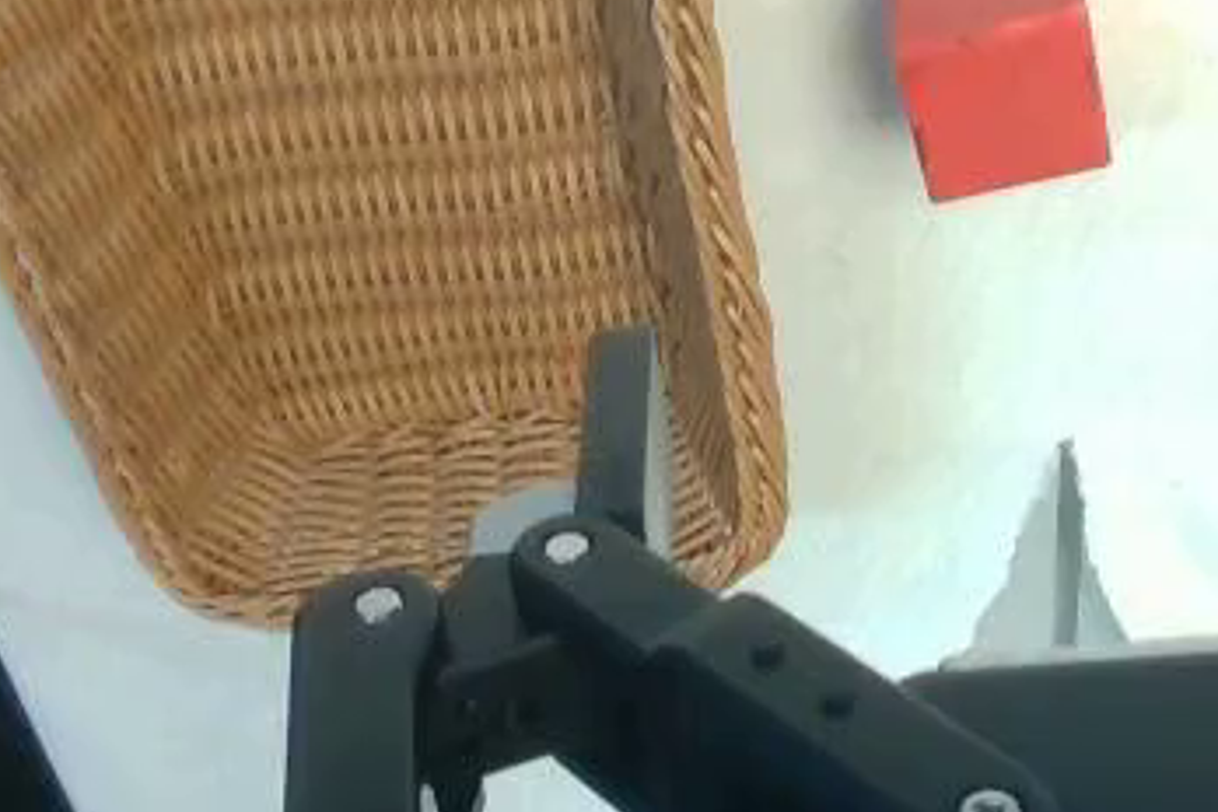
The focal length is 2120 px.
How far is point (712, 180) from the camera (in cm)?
52.8
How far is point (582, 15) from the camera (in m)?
0.56
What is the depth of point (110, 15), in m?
0.56
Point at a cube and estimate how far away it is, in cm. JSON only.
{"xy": [995, 57], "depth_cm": 52.1}
